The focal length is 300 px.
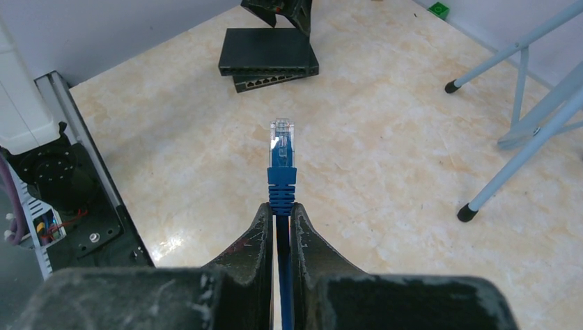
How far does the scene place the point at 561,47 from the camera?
518 millimetres

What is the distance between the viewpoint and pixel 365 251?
1.367 ft

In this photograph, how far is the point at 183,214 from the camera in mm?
456

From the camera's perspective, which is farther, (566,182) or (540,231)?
(566,182)

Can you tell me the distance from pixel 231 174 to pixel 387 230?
0.827ft

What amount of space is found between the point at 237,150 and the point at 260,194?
0.09 metres

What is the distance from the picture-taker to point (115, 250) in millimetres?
431

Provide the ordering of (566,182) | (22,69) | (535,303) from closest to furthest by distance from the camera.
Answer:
(22,69)
(535,303)
(566,182)

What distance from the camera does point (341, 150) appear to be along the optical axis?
1.617 feet

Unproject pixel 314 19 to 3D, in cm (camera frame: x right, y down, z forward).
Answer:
(5.0, -31.4, 64.9)

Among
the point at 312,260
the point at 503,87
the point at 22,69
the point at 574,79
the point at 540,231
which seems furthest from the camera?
the point at 503,87

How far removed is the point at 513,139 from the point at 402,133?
155 millimetres

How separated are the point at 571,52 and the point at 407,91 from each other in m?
0.28

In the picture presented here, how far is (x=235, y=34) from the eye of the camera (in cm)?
56.1

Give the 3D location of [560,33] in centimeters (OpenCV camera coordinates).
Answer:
(45.8, -22.4, 50.8)

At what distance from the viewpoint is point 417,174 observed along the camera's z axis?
46.7 cm

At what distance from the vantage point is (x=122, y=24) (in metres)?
0.62

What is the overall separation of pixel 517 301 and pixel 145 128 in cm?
61.8

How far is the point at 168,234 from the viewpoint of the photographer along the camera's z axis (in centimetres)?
44.3

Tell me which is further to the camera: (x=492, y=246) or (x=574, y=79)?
(x=492, y=246)

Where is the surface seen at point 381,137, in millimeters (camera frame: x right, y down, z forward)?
(150, -46, 501)

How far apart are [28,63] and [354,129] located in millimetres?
630

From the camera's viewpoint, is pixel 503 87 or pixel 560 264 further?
pixel 503 87
